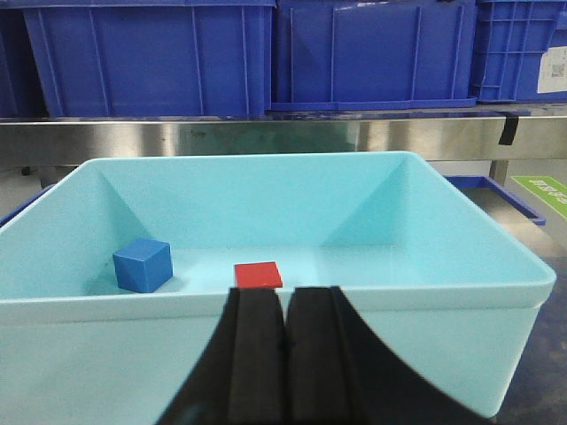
**Question:** I'm wondering how far the blue cube at (143, 264) is from the red cube at (258, 275). Give it in mm.
**Answer:** 97mm

**Question:** Say which is nearer to the lens: the blue cube at (143, 264) or the spot at pixel (500, 260).
**Answer:** The spot at pixel (500, 260)

**Question:** Which is more close to camera, the red cube at (258, 275) or the spot at pixel (16, 103)?
**Answer:** The red cube at (258, 275)

**Question:** Determine whether the spot at pixel (330, 370) is located at a distance greater than 30mm from the camera. (yes/no)
**Answer:** Yes

**Question:** How far is the spot at pixel (376, 85) from where the picture was taken in mm?
**Answer:** 734mm

